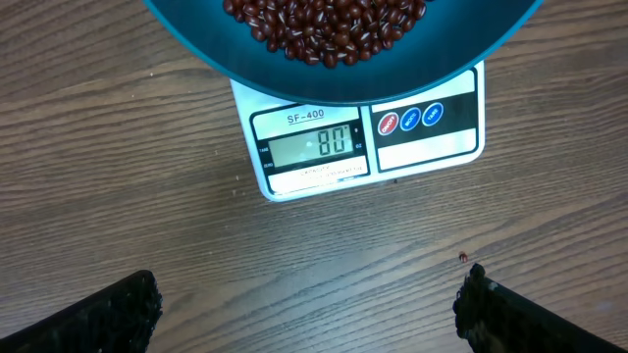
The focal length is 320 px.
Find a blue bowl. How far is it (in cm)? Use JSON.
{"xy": [465, 27], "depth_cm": 13.9}
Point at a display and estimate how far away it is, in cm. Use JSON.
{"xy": [319, 143], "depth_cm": 20.5}
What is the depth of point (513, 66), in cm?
21.5
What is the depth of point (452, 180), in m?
0.23
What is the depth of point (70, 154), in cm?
21.9
